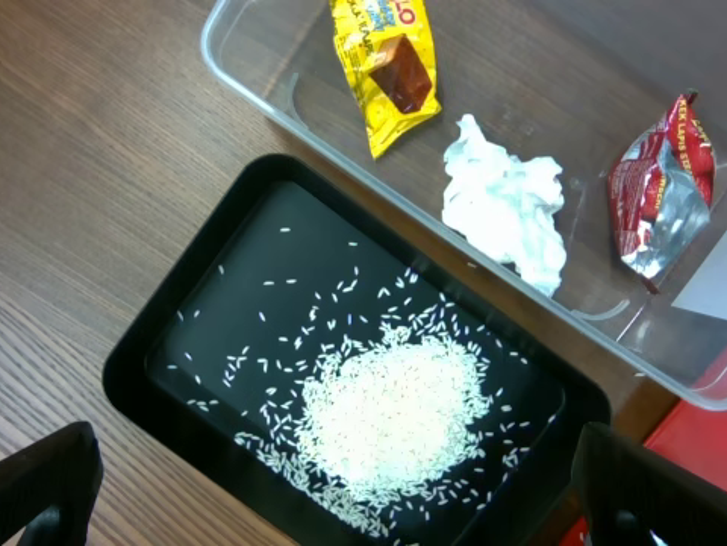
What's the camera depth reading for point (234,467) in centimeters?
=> 33.0 cm, roughly.
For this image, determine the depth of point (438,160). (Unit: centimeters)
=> Its depth is about 33.2 cm.
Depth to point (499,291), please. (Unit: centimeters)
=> The depth is 33.5 cm.
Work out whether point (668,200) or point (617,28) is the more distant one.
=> I'd go with point (617,28).
